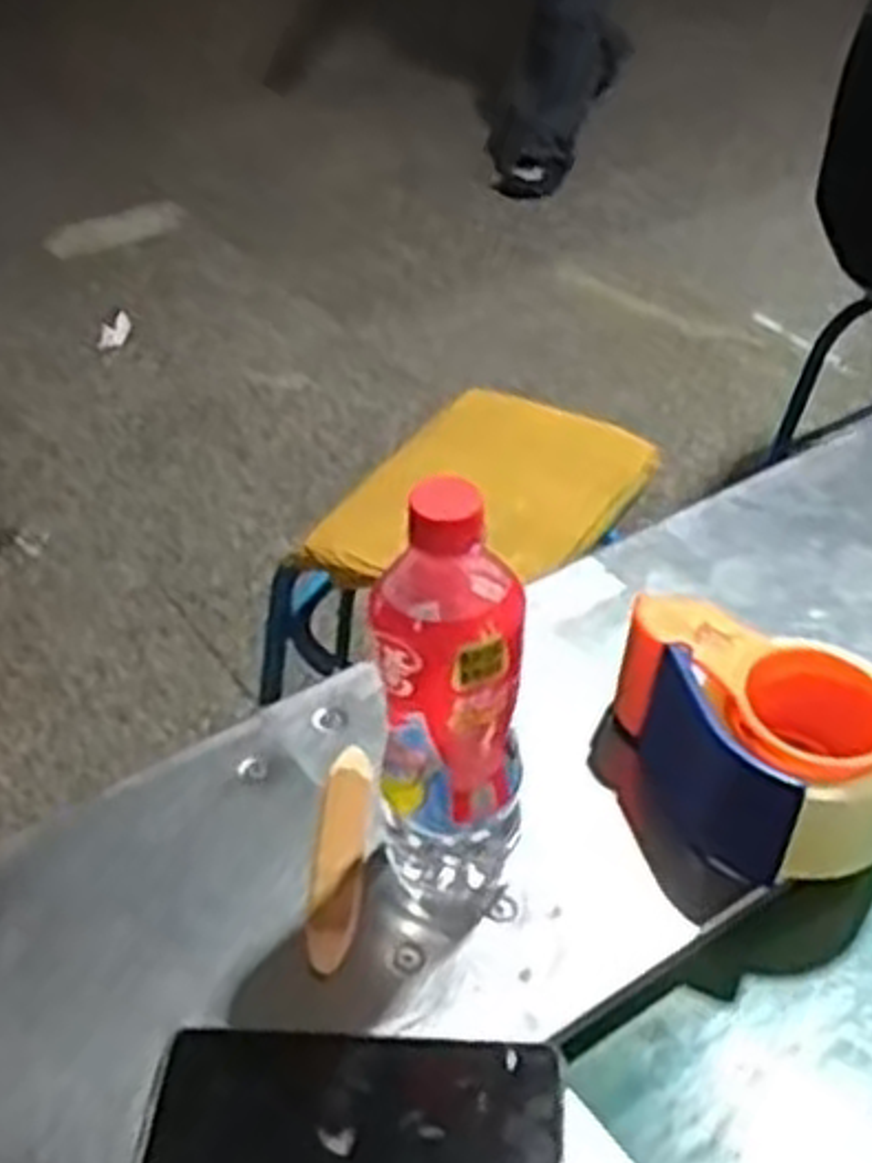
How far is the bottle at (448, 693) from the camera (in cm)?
60.1
